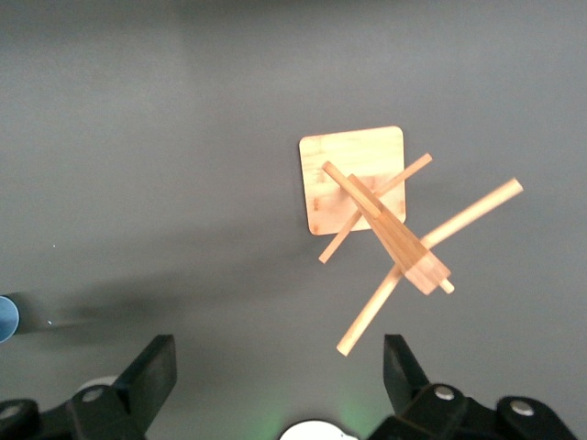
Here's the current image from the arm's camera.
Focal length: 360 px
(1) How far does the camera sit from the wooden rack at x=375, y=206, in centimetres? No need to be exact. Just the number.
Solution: 36
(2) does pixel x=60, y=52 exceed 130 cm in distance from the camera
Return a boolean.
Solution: false
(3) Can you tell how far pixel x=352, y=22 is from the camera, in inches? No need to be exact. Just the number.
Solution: 20
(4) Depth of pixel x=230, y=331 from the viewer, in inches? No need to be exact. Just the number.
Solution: 26
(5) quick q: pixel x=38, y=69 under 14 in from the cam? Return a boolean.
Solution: false
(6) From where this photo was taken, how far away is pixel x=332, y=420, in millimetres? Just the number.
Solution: 711
